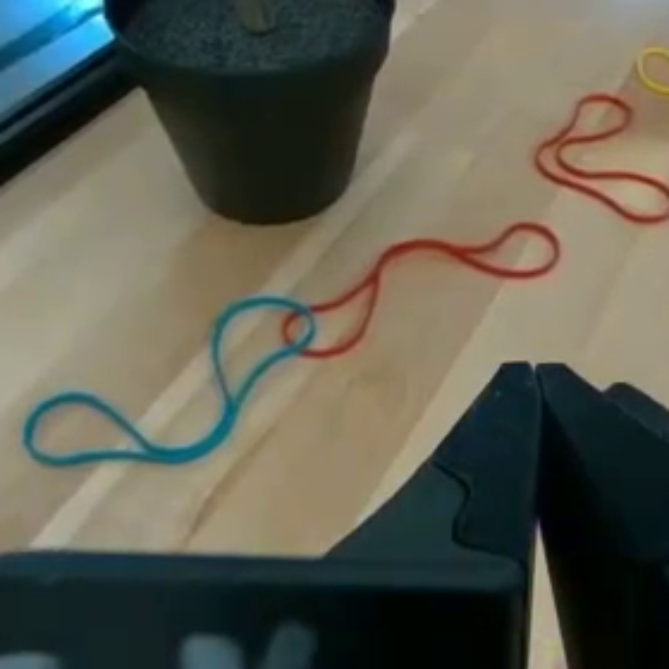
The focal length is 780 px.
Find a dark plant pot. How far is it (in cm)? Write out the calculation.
Pixel: (266, 125)
Endpoints: (121, 57), (370, 92)
Apparent size = sqrt((370 - 121)^2 + (92 - 57)^2) = 251 px
True size ≈ 10.0 cm
Distance from the camera = focal length * true size / apparent size = 780 * 10.0 / 251 = 31.1 cm
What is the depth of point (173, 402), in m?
0.304
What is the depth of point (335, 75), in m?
0.308
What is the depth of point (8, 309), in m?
0.328
